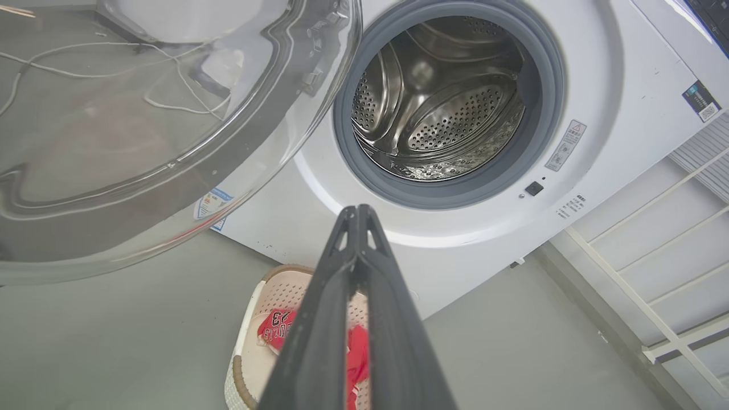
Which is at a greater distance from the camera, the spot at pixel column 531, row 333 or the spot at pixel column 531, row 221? The spot at pixel column 531, row 333.
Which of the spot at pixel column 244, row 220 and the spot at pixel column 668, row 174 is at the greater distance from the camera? The spot at pixel column 668, row 174.
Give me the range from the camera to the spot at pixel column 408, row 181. 530 mm.
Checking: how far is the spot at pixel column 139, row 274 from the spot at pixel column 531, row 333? 1269 mm.
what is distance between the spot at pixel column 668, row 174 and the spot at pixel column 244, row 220 2057 mm.
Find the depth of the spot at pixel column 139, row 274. 504 mm.
